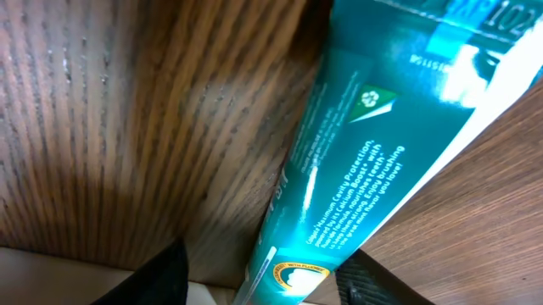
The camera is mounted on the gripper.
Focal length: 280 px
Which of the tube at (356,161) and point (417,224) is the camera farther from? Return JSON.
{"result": "point (417,224)"}
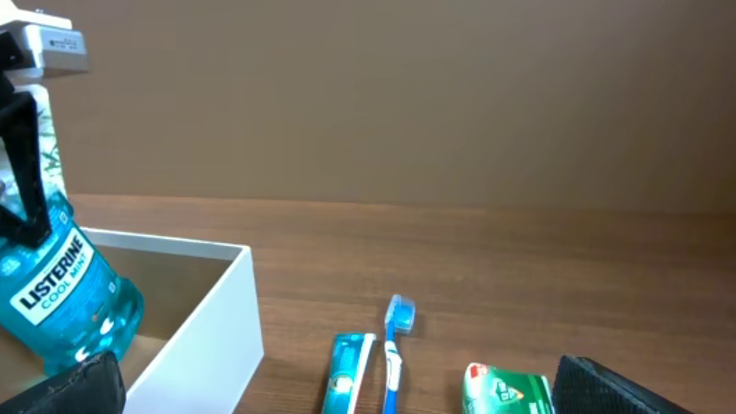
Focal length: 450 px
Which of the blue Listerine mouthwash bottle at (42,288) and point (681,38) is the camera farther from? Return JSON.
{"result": "point (681,38)"}
